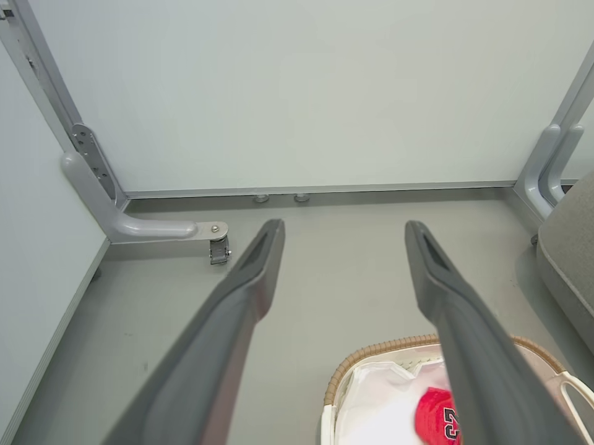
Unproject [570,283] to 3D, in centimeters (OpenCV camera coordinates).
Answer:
(44.6, 10.2, 43.6)

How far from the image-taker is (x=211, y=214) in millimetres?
751

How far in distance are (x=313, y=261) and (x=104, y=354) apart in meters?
0.387

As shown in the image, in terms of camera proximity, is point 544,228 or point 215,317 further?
point 544,228

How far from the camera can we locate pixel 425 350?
36.5cm

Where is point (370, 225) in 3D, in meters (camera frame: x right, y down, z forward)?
(0.176, 0.008, 0.708)

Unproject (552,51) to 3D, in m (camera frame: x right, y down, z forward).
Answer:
(0.477, -0.323, 0.487)

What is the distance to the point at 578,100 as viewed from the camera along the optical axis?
0.555 metres

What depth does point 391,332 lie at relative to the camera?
0.522 meters

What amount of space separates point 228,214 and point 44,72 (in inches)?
16.02

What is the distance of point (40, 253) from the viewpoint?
43.4cm

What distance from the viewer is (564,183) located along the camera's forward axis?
715 mm

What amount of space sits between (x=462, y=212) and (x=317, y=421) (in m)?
0.582

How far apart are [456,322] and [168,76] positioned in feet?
1.909

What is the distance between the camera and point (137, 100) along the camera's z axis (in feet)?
1.792

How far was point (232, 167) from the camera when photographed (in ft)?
2.131

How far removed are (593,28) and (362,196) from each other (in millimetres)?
571

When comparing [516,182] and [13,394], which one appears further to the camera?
[516,182]

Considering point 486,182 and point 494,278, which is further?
point 486,182

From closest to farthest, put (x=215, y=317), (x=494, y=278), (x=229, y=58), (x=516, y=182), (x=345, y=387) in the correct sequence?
(x=215, y=317)
(x=345, y=387)
(x=229, y=58)
(x=494, y=278)
(x=516, y=182)

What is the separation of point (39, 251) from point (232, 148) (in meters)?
0.340

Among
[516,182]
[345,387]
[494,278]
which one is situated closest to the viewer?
[345,387]

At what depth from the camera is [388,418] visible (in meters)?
0.380
